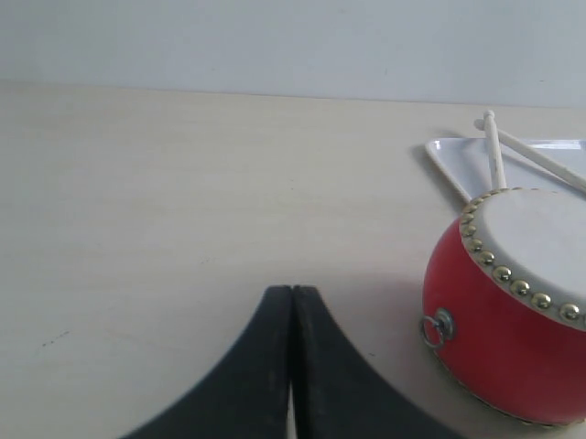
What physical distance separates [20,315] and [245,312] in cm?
15.5

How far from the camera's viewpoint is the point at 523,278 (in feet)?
0.791

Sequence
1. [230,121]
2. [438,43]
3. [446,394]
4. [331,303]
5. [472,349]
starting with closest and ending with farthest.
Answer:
1. [472,349]
2. [446,394]
3. [331,303]
4. [230,121]
5. [438,43]

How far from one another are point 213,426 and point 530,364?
0.236 m

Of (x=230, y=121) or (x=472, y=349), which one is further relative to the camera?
(x=230, y=121)

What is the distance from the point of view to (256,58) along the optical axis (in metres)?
0.638

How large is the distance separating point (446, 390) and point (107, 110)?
501 mm

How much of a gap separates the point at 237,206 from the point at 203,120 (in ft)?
0.620

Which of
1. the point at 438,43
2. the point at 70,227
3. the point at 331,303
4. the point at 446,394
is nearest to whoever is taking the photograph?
the point at 446,394

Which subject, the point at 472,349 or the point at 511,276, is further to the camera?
the point at 472,349

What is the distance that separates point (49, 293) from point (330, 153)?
1.089ft

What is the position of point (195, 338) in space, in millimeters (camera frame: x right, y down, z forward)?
(-66, 97, 314)

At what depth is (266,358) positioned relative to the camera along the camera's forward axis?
8.1 centimetres

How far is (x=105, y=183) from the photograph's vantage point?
452 mm

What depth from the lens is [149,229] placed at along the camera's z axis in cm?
40.2

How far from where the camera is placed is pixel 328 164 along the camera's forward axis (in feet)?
1.715

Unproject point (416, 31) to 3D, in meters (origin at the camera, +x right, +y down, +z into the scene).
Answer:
(0.174, -0.235, 0.634)

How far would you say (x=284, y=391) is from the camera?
7.2cm

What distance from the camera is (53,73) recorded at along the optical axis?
62.5 centimetres

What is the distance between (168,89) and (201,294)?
39.9 centimetres

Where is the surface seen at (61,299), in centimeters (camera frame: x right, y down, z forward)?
(-16.7, 7.3, 33.1)

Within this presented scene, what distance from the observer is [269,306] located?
0.334 feet

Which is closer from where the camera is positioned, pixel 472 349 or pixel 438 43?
pixel 472 349
